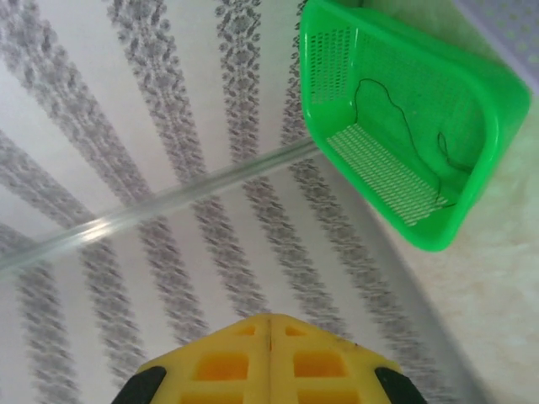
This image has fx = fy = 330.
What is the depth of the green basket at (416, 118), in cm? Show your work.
Physical span ≈ 25.1 cm
Edges: (346, 179), (430, 36)
Apparent span = √((430 − 346)² + (179 − 36)²) = 166 px
Distance = focal length × physical span / apparent span = 330 × 25.1 / 166 = 49.9 cm
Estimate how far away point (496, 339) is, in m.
0.541
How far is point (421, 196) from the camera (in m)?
0.515
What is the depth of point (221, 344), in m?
0.073
